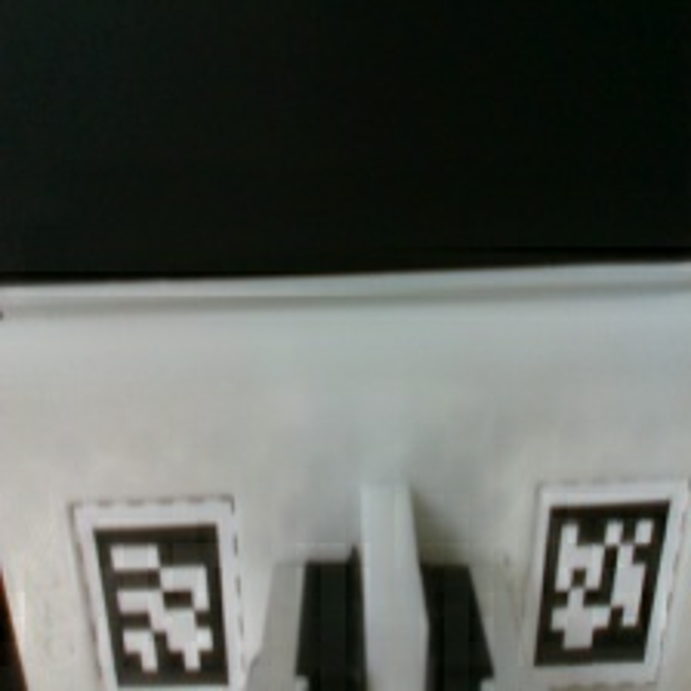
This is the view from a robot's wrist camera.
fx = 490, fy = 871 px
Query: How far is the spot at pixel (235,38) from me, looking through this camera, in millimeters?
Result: That's 93 mm.
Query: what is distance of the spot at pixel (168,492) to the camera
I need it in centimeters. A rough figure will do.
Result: Looks like 11 cm.
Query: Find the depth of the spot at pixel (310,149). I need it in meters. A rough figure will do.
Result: It's 0.10 m away.
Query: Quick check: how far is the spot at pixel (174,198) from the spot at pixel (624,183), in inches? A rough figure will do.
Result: Estimated: 4 in.
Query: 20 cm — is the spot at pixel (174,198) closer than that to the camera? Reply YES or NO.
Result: YES
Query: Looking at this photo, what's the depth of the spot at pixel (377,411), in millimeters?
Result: 103 mm from the camera.
